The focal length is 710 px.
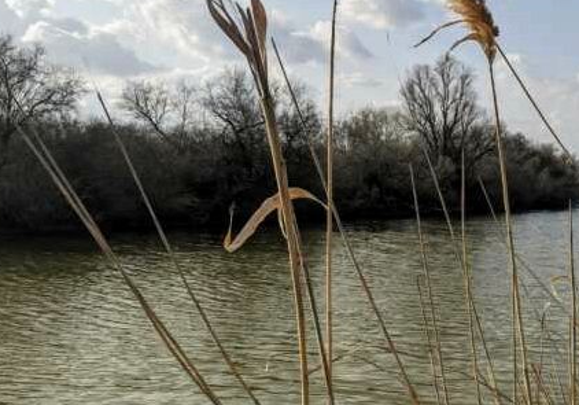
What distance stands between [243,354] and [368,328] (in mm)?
2205

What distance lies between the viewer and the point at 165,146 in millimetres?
36434

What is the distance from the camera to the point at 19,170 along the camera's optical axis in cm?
3085

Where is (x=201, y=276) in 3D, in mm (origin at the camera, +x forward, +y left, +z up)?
(18167, 2189, -1847)

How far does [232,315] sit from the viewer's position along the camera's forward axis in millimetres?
13381

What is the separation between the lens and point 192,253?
23.3 metres

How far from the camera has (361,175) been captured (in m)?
39.4

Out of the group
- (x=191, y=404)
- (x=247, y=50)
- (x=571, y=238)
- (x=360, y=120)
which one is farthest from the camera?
(x=360, y=120)

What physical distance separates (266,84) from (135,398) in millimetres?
8065

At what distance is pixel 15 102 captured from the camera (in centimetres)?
127

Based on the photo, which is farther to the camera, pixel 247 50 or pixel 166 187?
pixel 166 187

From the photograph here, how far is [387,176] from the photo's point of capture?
40.0 m

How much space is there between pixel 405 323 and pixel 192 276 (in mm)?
7744

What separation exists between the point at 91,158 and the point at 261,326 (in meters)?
22.9

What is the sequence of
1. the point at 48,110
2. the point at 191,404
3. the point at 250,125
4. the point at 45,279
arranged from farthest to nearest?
the point at 250,125, the point at 48,110, the point at 45,279, the point at 191,404

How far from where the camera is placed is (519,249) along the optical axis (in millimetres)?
21385

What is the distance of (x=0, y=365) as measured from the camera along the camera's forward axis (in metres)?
10.4

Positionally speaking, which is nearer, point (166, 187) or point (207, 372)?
point (207, 372)

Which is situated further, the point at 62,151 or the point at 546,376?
the point at 62,151

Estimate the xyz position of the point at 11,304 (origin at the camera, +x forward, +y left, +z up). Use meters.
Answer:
(15.18, 5.62, -2.06)

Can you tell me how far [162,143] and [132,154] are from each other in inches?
125

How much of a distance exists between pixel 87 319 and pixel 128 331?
151 centimetres

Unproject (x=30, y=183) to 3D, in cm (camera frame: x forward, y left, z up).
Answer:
(3056, 1061, 82)
